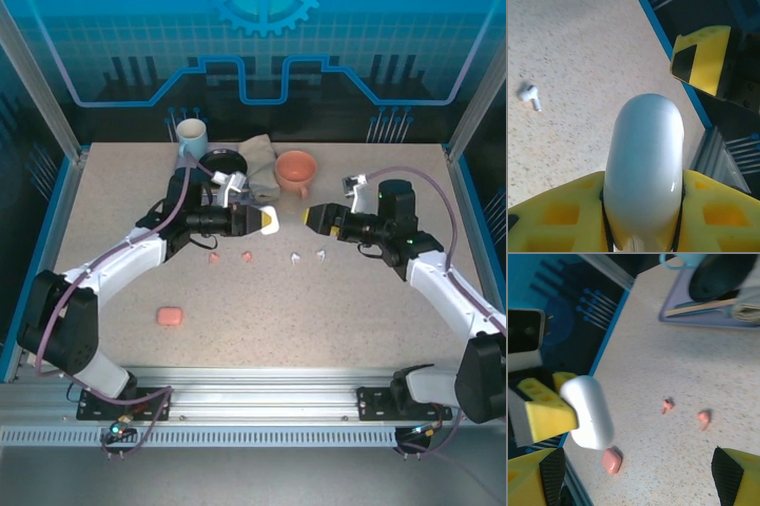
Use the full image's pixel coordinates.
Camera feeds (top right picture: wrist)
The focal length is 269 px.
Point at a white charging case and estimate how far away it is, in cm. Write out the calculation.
Location: (645, 157)
Endpoints: (638, 235), (652, 93)
Span in pixels = sqrt((652 - 638)^2 + (235 - 93)^2) = 143 px
Real span: about 3.8 cm
Distance from the camera = focal length * real span / span in pixels = 269 * 3.8 / 143 = 7.1 cm
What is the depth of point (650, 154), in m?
0.066
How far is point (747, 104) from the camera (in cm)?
22.3
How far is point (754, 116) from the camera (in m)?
0.703
